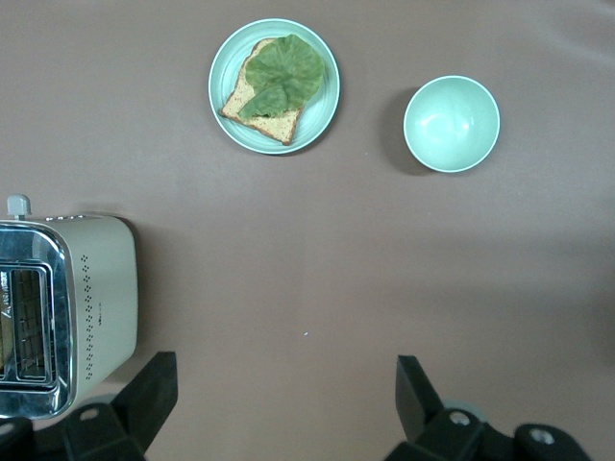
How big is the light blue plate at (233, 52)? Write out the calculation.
Actual size: about 19.7 cm
Edge pixels: (227, 133), (320, 40)
Size in the image = sqrt((320 - 227)^2 + (133 - 40)^2) = 132 px
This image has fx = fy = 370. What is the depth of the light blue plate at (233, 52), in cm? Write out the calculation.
Distance from the camera = focal length * actual size / size in the image = 370 * 19.7 / 132 = 55.2 cm
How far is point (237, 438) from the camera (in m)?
0.64
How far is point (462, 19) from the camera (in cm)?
56.2
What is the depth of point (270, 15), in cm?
57.2
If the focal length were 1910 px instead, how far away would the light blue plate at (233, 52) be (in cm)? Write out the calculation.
Distance from the camera = focal length * actual size / size in the image = 1910 * 19.7 / 132 = 285.1 cm
